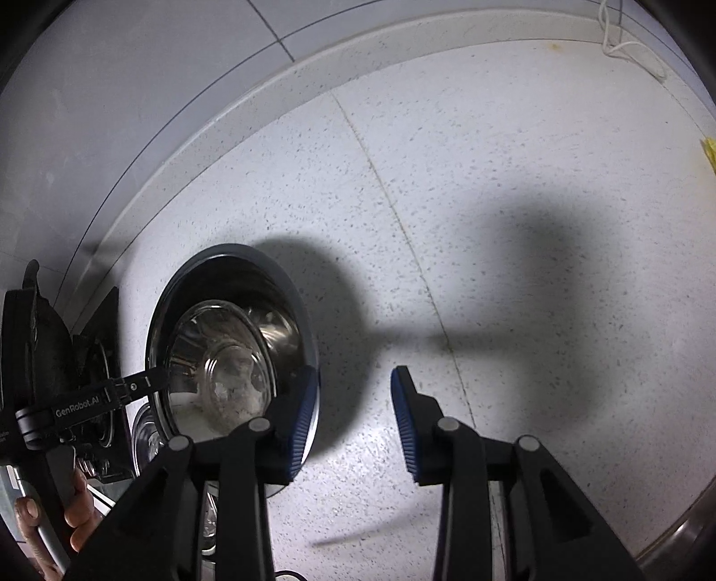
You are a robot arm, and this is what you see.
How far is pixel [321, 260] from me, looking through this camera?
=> roughly 0.199 metres
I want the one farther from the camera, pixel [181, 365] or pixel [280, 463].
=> pixel [181, 365]
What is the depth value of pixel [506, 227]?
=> roughly 0.160 metres
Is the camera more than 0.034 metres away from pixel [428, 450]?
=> yes
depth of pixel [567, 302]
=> roughly 0.138 metres
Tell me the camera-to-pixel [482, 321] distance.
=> roughly 0.154 metres
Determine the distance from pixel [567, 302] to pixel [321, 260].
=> roughly 0.176 metres
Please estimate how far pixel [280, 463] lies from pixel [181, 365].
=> roughly 0.183 metres
